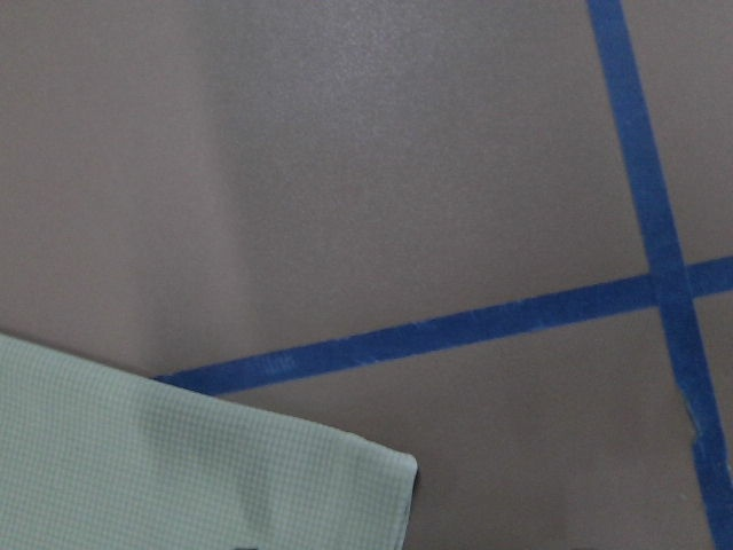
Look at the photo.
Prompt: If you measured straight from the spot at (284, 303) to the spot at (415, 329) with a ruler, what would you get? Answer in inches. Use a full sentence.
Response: The spot at (284, 303) and the spot at (415, 329) are 1.7in apart.

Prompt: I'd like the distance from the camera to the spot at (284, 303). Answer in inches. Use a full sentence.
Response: The spot at (284, 303) has a depth from the camera of 6.7in.

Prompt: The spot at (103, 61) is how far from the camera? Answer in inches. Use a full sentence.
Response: Measured from the camera, the spot at (103, 61) is 7.0in away.

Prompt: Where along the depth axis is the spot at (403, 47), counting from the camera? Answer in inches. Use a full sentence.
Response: The camera depth at the spot at (403, 47) is 6.7in.

